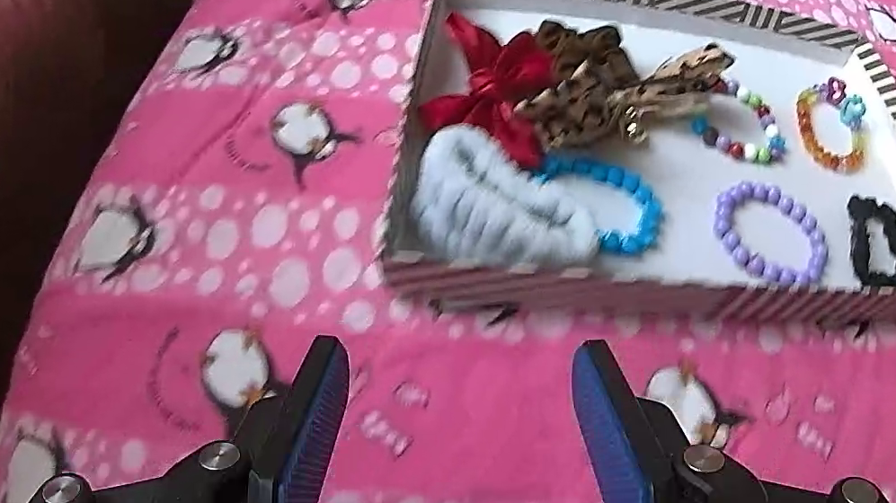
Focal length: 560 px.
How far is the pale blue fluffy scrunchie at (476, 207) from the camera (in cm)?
22.6
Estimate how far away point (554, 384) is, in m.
0.220
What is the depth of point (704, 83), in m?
0.290
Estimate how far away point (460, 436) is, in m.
0.208
